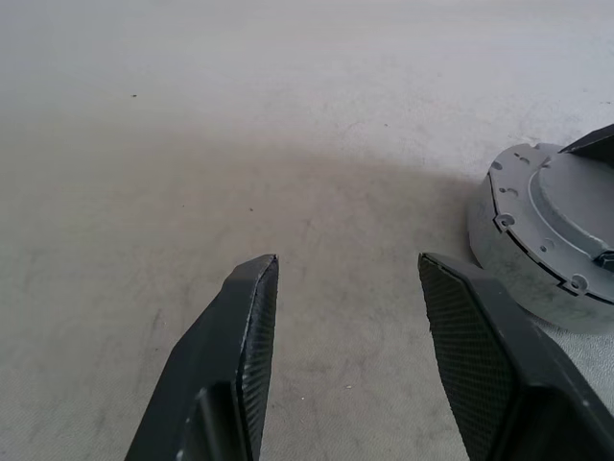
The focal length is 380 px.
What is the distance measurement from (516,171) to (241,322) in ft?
0.53

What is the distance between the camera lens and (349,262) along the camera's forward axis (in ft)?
0.57

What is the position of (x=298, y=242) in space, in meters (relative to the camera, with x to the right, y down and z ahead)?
(-0.004, 0.005, 0.177)

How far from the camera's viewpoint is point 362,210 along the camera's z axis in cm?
19.6

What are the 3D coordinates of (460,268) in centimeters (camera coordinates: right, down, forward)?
(3.5, 0.8, 8.6)

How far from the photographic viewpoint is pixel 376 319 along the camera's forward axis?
160 mm

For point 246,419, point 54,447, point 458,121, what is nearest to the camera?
point 246,419

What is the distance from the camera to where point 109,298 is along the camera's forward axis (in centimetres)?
15.4

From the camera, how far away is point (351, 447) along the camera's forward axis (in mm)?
129

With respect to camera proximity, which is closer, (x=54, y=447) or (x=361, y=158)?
(x=54, y=447)

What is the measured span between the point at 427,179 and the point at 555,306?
0.10 meters

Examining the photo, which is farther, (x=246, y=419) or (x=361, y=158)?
(x=361, y=158)

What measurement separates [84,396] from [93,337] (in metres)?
0.02

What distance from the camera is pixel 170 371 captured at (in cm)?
6.3

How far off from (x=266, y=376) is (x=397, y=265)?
11.2cm

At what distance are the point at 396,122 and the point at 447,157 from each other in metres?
0.04

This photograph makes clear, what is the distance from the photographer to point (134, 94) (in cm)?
24.0

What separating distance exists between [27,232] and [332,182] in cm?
14.9

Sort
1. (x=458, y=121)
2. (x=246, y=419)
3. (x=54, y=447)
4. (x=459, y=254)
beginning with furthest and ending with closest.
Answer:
(x=458, y=121), (x=459, y=254), (x=54, y=447), (x=246, y=419)

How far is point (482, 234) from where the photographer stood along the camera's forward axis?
170mm

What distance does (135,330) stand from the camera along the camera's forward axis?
0.14 meters

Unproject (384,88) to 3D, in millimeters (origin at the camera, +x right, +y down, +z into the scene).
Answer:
(55, -104, 274)
